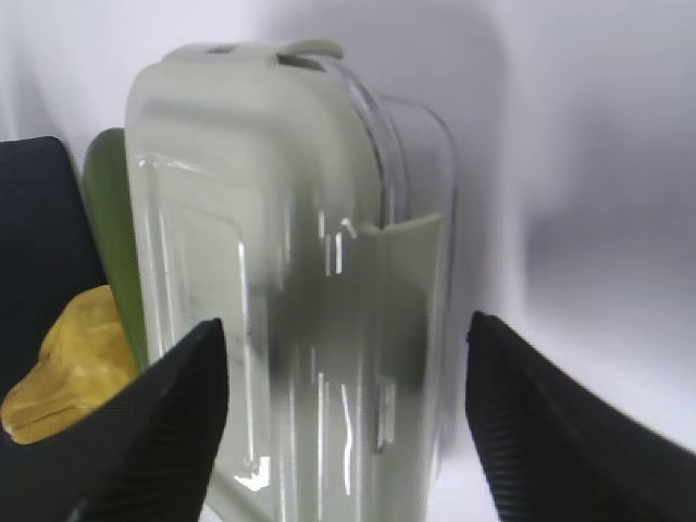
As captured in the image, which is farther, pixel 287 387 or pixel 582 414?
pixel 287 387

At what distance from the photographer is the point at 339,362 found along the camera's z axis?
12.1 centimetres

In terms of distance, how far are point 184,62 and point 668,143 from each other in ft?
0.381

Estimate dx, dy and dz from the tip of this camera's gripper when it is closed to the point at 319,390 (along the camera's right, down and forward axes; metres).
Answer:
(-0.006, 0.010, 0.004)

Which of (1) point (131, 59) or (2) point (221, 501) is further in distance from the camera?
(1) point (131, 59)

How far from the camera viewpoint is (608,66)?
4.68 inches

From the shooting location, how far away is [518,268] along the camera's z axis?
14.5 centimetres

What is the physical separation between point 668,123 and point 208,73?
0.341 feet

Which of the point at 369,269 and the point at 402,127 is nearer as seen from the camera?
the point at 369,269

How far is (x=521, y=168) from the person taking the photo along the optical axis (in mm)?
138

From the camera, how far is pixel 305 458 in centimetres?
13.2

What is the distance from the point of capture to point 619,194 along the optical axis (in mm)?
123

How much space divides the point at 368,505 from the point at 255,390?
4.0cm

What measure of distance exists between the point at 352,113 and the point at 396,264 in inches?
1.34

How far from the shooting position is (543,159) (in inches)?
5.26

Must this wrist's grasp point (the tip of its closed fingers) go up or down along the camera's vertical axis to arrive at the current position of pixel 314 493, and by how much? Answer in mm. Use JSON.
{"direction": "down", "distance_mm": 37}

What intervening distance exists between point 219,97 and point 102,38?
0.213 meters

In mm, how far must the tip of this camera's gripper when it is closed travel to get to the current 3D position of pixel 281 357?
17

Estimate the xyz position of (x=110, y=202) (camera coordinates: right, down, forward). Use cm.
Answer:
(-11.2, -1.8, 25.1)

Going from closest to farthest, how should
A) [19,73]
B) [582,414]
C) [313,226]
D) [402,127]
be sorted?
[582,414], [313,226], [402,127], [19,73]

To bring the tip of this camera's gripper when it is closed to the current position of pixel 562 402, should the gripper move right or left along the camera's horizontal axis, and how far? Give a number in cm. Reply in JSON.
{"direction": "right", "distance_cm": 3.4}

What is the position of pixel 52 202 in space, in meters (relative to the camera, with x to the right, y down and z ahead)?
(-0.196, -0.025, 0.354)

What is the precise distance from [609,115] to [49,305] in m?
0.332

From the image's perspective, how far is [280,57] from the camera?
0.127 meters

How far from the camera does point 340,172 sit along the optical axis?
0.108 meters

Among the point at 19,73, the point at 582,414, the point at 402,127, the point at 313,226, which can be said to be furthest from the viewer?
the point at 19,73

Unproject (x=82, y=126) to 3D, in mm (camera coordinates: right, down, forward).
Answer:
(-172, -73, 344)
